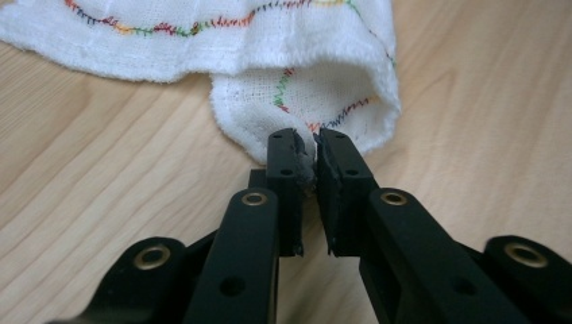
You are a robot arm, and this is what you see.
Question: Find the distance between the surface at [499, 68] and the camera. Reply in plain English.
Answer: Seen from the camera, the surface at [499, 68] lies at a depth of 5.3 in.

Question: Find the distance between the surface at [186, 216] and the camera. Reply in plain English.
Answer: Seen from the camera, the surface at [186, 216] lies at a depth of 4.1 in.

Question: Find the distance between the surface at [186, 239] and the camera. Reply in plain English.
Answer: Seen from the camera, the surface at [186, 239] lies at a depth of 4.0 in.

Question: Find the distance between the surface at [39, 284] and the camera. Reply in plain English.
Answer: Seen from the camera, the surface at [39, 284] lies at a depth of 3.8 in.

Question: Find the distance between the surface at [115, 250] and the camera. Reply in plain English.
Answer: Seen from the camera, the surface at [115, 250] lies at a depth of 3.9 in.

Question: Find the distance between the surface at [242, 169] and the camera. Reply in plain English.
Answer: Seen from the camera, the surface at [242, 169] lies at a depth of 4.4 in.

